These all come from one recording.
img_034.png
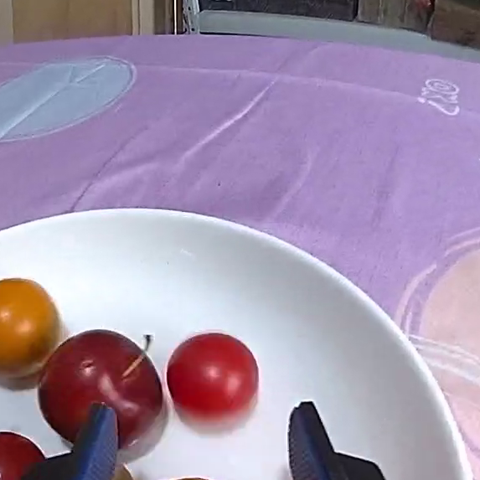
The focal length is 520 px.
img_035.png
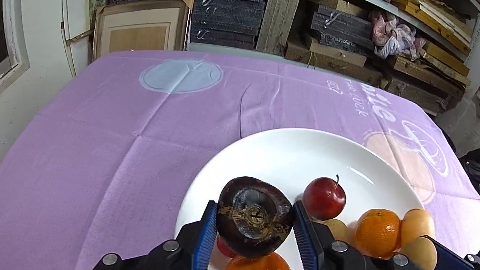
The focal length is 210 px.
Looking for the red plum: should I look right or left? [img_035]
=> right
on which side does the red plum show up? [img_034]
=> left
